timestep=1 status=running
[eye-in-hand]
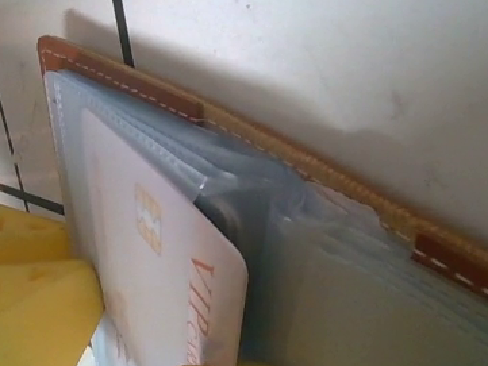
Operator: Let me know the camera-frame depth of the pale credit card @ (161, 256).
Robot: 9.5 cm
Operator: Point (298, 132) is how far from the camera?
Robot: 8.1 cm
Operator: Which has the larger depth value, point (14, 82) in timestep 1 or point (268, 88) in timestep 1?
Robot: Point (14, 82) in timestep 1
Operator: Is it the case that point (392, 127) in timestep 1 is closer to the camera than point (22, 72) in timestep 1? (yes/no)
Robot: Yes
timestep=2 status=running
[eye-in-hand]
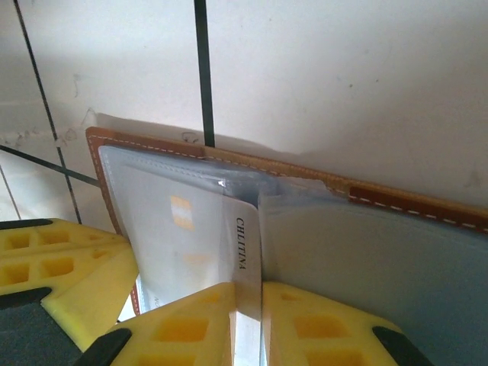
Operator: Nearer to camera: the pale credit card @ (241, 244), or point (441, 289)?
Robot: Point (441, 289)
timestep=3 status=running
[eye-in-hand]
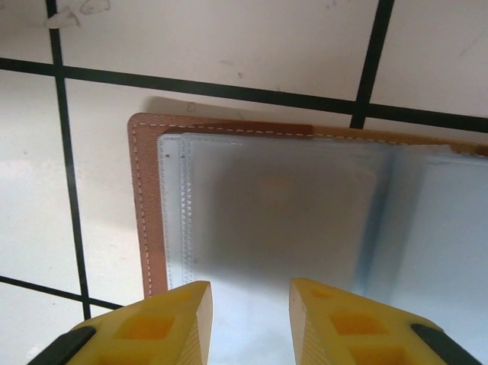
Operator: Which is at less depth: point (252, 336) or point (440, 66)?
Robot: Point (440, 66)
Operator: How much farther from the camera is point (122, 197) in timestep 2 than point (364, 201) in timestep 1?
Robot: 4.6 cm
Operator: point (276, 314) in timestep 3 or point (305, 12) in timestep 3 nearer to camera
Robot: Point (305, 12) in timestep 3
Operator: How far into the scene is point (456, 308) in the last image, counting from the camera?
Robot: 10.3 cm
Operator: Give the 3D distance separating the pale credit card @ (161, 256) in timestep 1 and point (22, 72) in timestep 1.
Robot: 9.9 cm
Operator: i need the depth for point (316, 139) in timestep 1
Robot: 7.9 cm
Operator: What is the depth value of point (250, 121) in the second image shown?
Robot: 7.9 cm
